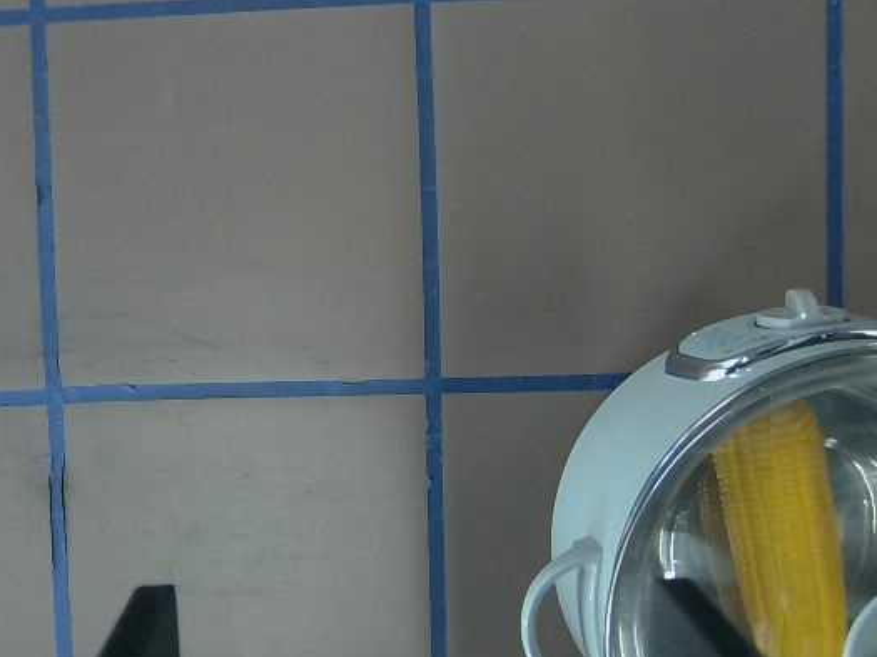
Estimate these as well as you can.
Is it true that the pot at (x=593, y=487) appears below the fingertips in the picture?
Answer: no
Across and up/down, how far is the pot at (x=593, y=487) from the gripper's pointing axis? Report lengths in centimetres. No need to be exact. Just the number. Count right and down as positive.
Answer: 11, 5
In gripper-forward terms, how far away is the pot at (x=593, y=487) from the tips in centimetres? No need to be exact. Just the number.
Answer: 22
